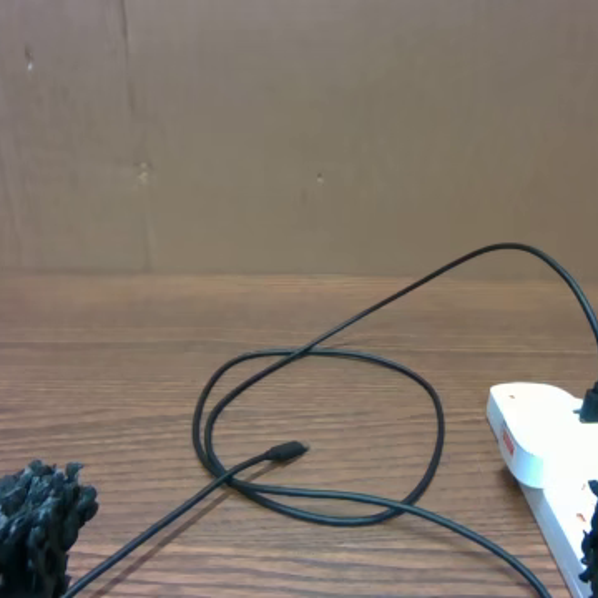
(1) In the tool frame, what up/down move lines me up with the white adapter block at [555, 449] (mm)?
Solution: down by 130
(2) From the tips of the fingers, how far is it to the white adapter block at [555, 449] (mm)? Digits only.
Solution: 242
